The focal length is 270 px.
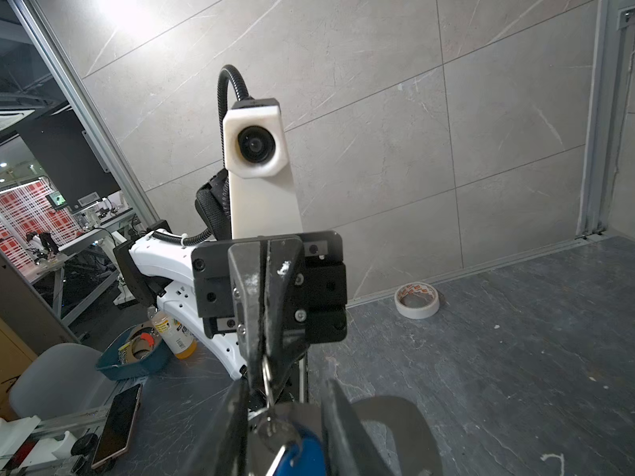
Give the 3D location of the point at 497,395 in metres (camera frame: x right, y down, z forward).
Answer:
(0.273, 0.228, 0.453)

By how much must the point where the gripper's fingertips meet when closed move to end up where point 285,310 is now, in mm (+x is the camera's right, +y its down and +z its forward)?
(-2, -20, 27)

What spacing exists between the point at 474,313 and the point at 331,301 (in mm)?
522

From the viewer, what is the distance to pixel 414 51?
0.566 meters

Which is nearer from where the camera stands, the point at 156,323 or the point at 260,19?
the point at 260,19

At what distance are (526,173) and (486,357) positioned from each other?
422 mm

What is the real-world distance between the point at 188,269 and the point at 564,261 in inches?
29.89

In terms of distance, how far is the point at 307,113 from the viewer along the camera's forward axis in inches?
23.40

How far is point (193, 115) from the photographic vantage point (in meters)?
0.574

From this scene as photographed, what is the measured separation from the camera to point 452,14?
1.799ft

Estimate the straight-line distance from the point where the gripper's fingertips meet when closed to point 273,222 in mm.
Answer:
105

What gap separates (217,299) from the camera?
6.75 inches

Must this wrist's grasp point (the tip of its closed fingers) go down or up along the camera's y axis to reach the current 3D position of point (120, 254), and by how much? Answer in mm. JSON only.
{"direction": "up", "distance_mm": 27}

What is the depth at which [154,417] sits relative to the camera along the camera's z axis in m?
0.572

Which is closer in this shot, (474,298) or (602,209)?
(474,298)

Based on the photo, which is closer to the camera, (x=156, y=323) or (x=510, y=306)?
(x=510, y=306)

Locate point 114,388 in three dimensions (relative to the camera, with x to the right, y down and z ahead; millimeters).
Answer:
(-584, 406, 694)

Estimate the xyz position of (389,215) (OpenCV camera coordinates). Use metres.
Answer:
(0.174, -0.053, 0.705)

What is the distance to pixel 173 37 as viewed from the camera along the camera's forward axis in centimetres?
51.3

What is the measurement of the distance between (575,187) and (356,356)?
63.3 centimetres

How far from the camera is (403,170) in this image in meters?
0.662

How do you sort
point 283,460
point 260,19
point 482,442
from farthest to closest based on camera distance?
1. point 260,19
2. point 482,442
3. point 283,460

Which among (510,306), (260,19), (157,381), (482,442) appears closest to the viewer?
(482,442)

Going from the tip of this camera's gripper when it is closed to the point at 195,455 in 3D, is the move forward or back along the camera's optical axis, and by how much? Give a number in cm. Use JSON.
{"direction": "back", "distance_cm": 3.4}

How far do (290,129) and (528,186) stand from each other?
0.576 meters

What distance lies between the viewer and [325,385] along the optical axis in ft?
0.290

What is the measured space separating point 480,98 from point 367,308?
0.499 m
